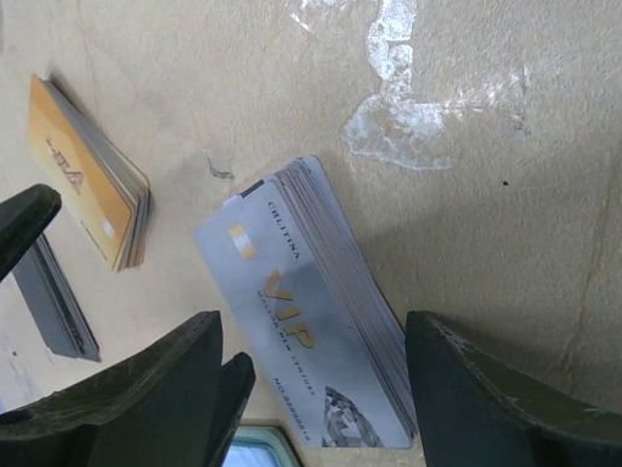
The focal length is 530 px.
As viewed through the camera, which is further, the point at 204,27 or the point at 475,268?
the point at 204,27

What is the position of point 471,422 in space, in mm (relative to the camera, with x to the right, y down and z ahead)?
(26, 31, 86)

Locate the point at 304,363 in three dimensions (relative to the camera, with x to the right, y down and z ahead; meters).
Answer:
(-0.002, 0.042, 0.171)

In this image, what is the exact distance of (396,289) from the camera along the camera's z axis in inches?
5.98

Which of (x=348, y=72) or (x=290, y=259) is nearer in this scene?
(x=348, y=72)

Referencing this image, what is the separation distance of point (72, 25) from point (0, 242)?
130 millimetres

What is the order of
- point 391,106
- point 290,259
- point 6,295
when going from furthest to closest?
point 6,295 → point 290,259 → point 391,106

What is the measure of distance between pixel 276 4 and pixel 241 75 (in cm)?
2.6

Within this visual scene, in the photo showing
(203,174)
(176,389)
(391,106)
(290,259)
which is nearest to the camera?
(176,389)

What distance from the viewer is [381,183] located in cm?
14.2

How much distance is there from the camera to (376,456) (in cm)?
18.8

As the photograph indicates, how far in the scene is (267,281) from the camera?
16.9cm

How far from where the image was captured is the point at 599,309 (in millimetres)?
114

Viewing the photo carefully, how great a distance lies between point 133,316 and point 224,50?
0.578 ft

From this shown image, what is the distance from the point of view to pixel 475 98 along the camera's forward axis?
11.6 cm

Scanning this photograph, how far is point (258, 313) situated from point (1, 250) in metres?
0.079

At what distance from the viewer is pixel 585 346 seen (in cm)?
11.9

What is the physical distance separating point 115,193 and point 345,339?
0.430 feet

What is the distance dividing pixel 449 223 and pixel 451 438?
0.053 m

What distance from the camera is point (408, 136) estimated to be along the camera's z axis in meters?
0.131

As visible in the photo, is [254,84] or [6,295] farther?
[6,295]

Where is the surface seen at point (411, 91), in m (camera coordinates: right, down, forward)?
(0.024, -0.034, 0.126)

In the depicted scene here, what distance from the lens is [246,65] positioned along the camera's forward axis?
16.0 centimetres
